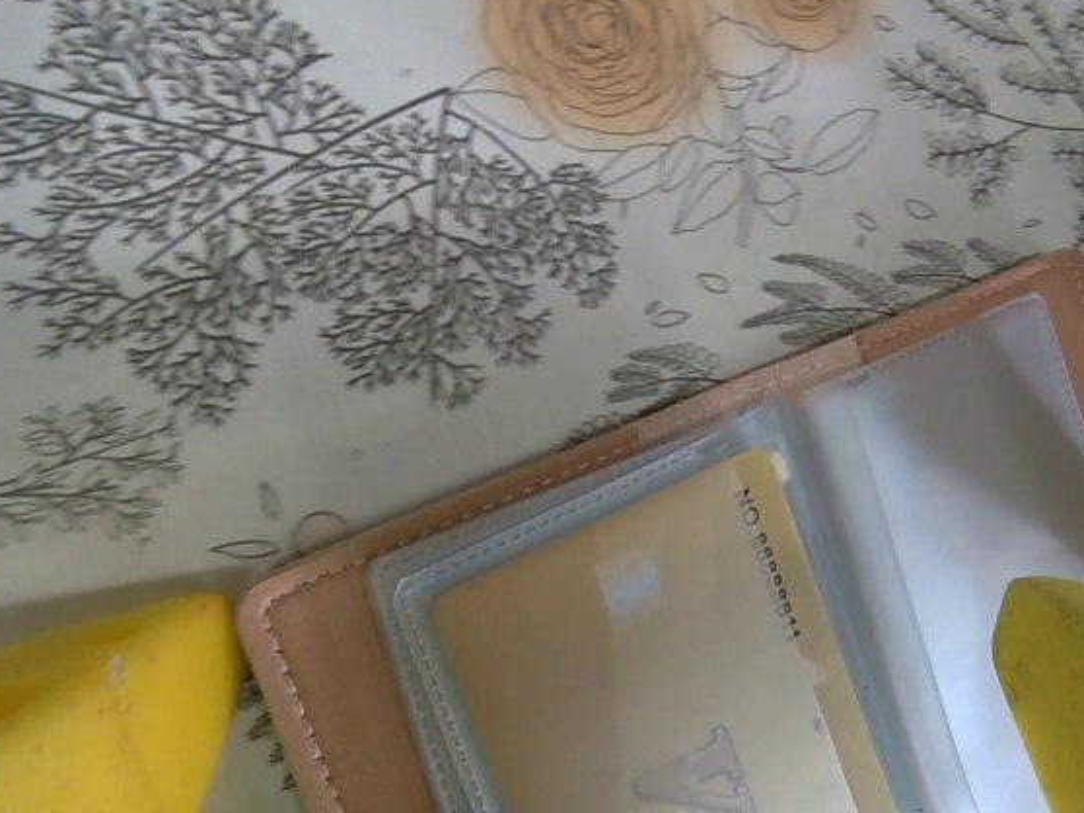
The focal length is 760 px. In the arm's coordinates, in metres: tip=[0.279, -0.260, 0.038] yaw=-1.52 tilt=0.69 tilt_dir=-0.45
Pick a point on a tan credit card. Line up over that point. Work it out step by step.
Tan credit card: at (649, 666)
Going straight down, the gripper lands at: (590, 610)
Error right in the image ≈ 0.009 m
Error up in the image ≈ -0.007 m
Image right, in the arm's axes = (cos(yaw), sin(yaw)) = (cos(-1.52), sin(-1.52)) = (0.051, -0.999)
Image up, in the arm's axes = (-sin(yaw), cos(yaw)) = (0.999, 0.051)
Move = error right × image right + error up × image up = 0.009 × (0.051, -0.999) + (-0.007) × (0.999, 0.051) = (-0.007, -0.009) m
New position = tip + move = (0.279, -0.260) + (-0.007, -0.009) = (0.272, -0.269) m
Distance to move = √((-0.007)² + (-0.009)²) = 0.011 m
Lined up before moving (within 0.02 m)? 0.011 < 0.02, so yes
